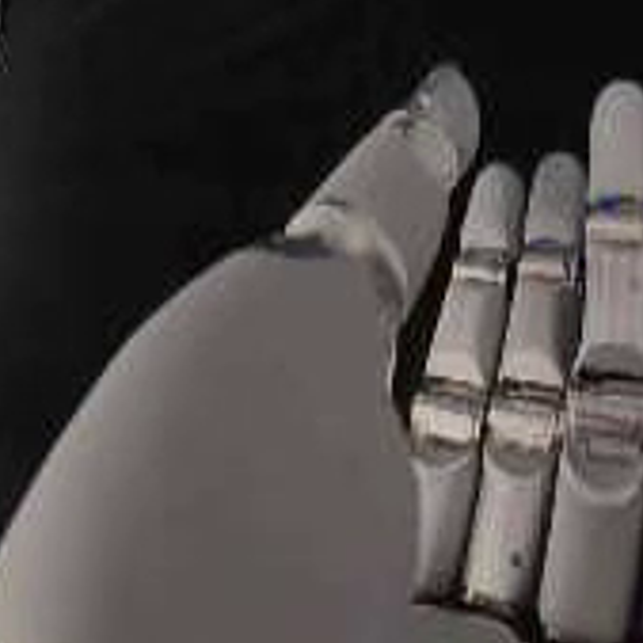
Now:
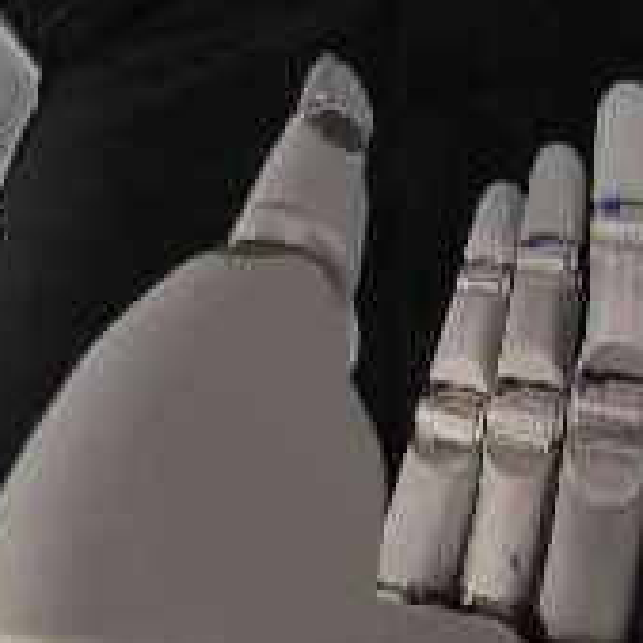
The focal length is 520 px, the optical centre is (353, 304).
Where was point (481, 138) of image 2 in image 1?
[453, 18]
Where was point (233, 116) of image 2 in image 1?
[198, 8]
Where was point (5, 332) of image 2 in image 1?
out of view
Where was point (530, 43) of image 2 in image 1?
out of view
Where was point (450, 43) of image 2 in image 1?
out of view
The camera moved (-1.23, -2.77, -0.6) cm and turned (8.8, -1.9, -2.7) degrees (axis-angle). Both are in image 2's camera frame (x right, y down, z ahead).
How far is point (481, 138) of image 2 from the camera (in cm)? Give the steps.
In image 1: (453, 18)
Lens distortion: too large to triangulate
Depth by eye ≈ 81.5 cm
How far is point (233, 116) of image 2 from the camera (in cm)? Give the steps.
In image 1: (198, 8)
Lens distortion: too large to triangulate
Depth by eye ≈ 111.9 cm
